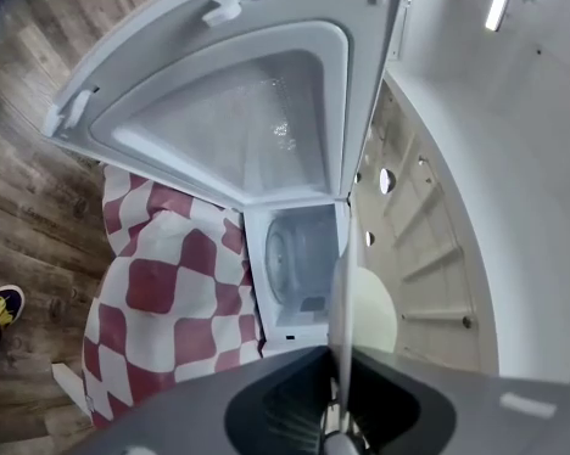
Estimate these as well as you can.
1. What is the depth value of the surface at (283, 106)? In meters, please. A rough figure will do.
Estimated at 0.13 m.
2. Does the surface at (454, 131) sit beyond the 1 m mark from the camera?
yes
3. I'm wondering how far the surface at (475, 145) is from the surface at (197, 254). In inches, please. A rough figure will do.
About 106 in apart.
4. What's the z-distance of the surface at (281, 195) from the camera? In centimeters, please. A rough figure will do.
It's about 37 cm away.
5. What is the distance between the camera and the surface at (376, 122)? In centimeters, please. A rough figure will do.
445 cm.
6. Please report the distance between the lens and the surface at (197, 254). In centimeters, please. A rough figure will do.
That's 30 cm.
